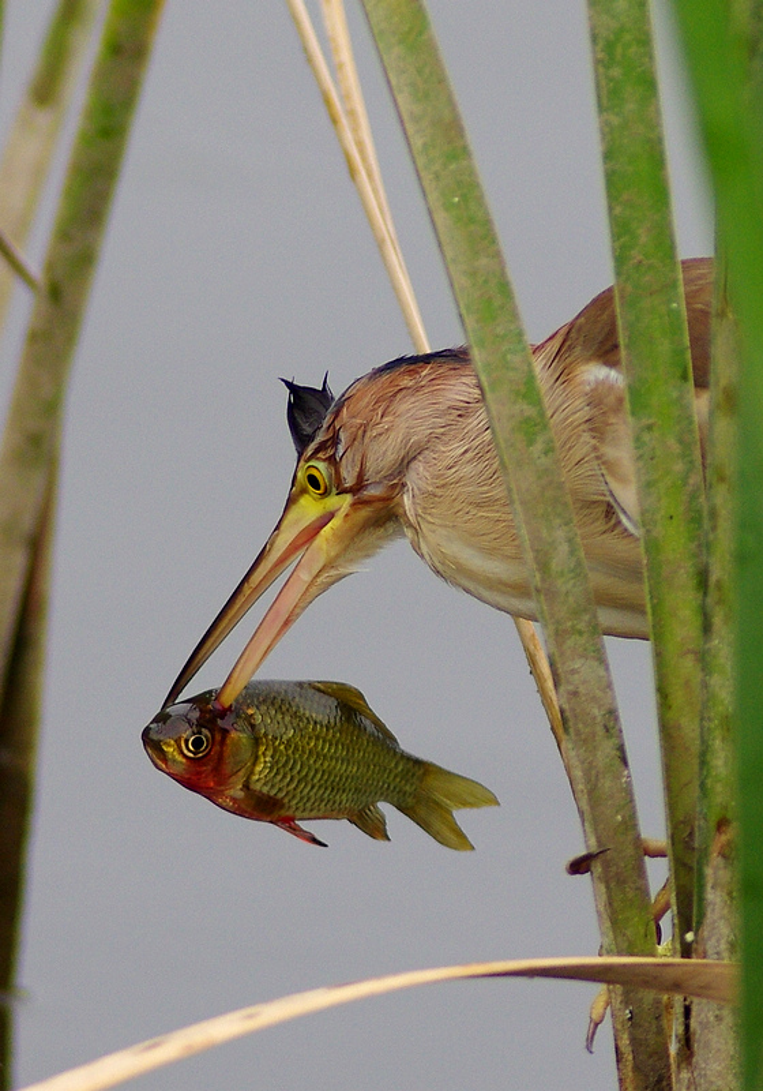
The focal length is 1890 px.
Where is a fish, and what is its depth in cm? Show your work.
Pixel: (305, 760)
Opposite edges: (150, 724), (496, 803)
Size in pixels = sqrt((496 - 150)**2 + (803 - 724)**2) = 355 px
True size ~ 9.2 cm
Distance = focal length * true size / size in pixels = 1890 * 9.2 / 355 = 49.0 cm
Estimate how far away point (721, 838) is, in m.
0.32
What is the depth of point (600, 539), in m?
0.50
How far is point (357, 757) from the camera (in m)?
0.49
